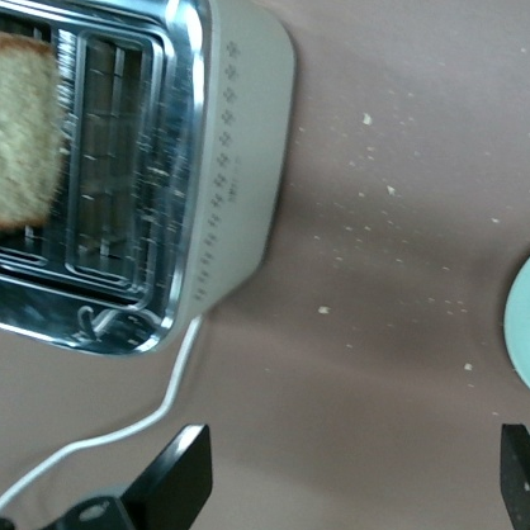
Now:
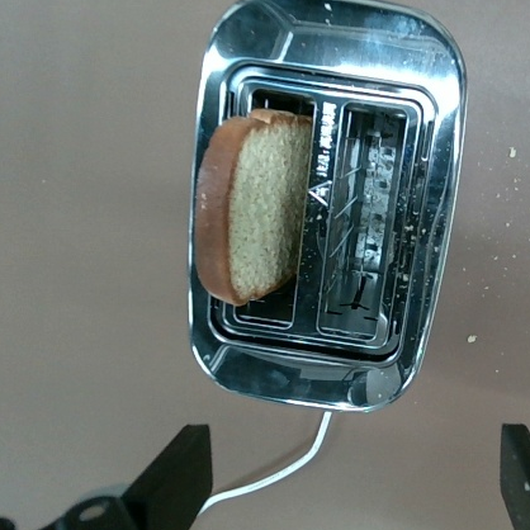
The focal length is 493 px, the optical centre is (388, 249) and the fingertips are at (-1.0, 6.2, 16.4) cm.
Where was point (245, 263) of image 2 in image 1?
out of view
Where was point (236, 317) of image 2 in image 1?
out of view
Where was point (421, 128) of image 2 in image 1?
[157, 64]
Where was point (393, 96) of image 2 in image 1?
[129, 28]
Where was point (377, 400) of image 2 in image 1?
[127, 344]
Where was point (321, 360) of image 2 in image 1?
[70, 299]
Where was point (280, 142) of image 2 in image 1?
[23, 69]
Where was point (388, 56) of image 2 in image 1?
out of view
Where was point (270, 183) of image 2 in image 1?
[6, 109]
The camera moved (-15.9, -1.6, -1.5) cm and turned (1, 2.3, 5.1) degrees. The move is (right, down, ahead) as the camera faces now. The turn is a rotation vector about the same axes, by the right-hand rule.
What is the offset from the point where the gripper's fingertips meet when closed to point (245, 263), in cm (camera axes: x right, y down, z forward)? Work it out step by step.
Same point in image 1: out of view, so can't triangulate
Estimated depth ≈ 26.2 cm
Right of the camera = (x − centre x) × depth / focal length = (245 − 388) × 26.2 / 493 = -7.6 cm
Down from the camera = (y − centre y) × depth / focal length = (263 − 249) × 26.2 / 493 = 0.7 cm
Offset = (right, down, depth) − fingertips = (-7.6, 0.7, 26.2) − (-1.0, 6.2, 16.4) = (-6.6, -5.5, 9.8) cm
Between the fingers? no
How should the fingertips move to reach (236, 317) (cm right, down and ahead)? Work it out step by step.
Same point in image 1: out of view, so can't triangulate
Estimated depth ≈ 29.9 cm
Right of the camera = (x − centre x) × depth / focal length = (236 − 388) × 29.9 / 493 = -9.2 cm
Down from the camera = (y − centre y) × depth / focal length = (317 − 249) × 29.9 / 493 = 4.1 cm
Offset = (right, down, depth) − fingertips = (-9.2, 4.1, 29.9) − (-1.0, 6.2, 16.4) = (-8.2, -2.1, 13.5) cm
Between the fingers? no
